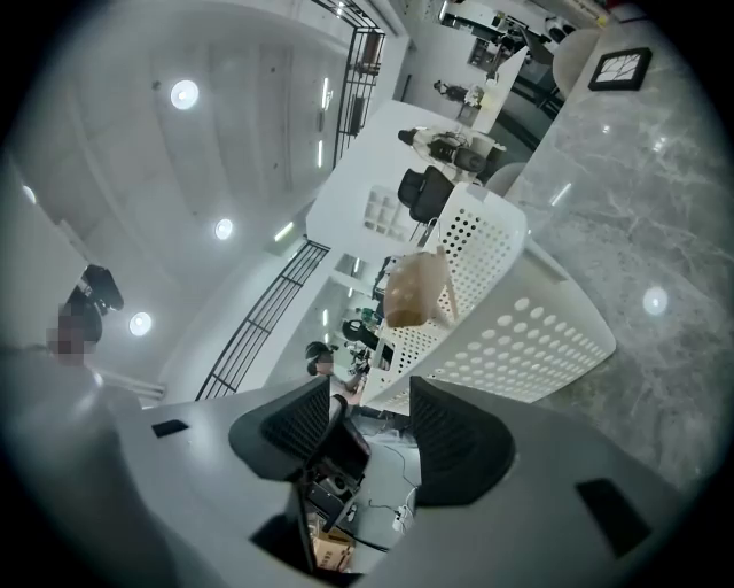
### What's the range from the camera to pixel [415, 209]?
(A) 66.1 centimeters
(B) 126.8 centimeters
(B) 126.8 centimeters

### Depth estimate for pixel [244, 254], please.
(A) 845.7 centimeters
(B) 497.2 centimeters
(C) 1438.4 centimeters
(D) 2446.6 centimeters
(B) 497.2 centimeters

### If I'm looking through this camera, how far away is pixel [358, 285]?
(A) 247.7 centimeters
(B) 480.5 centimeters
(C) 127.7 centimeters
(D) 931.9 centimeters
(B) 480.5 centimeters

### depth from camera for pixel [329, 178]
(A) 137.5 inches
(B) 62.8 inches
(A) 137.5 inches

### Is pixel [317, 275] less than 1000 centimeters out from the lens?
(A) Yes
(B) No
(A) Yes

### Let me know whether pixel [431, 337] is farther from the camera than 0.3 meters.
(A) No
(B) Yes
(B) Yes

